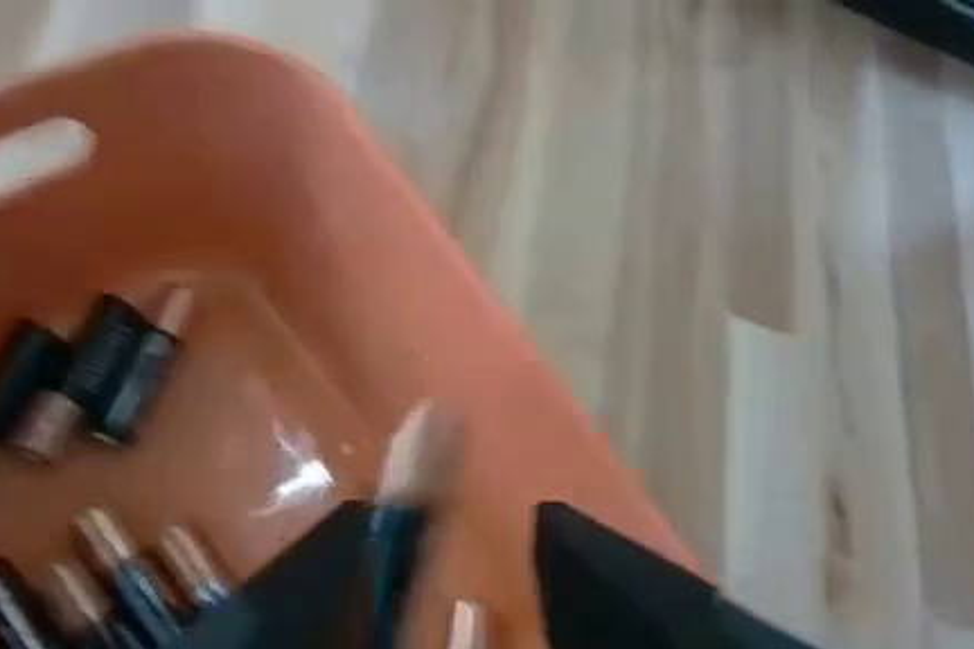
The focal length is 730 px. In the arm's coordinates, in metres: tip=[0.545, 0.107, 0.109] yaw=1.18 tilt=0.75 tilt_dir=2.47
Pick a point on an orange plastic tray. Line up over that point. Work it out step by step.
Orange plastic tray: at (240, 194)
Going straight down, the gripper lands at: (337, 611)
Gap right in the image ≈ -0.037 m
Gap up in the image ≈ 0.108 m
Image right, in the arm's axes = (cos(yaw), sin(yaw)) = (cos(1.18), sin(1.18)) = (0.381, 0.925)
Image up, in the arm's axes = (-sin(yaw), cos(yaw)) = (-0.925, 0.381)
Move = gap right × image right + gap up × image up = -0.037 × (0.381, 0.925) + 0.108 × (-0.925, 0.381) = (-0.114, 0.007) m
Target = tip + move = (0.545, 0.107) + (-0.114, 0.007) = (0.431, 0.114) m
Length of the move = √((-0.114)² + 0.007²) = 0.114 m
Lined up before moving (within 0.02 m)? 0.114 ≥ 0.02, so no
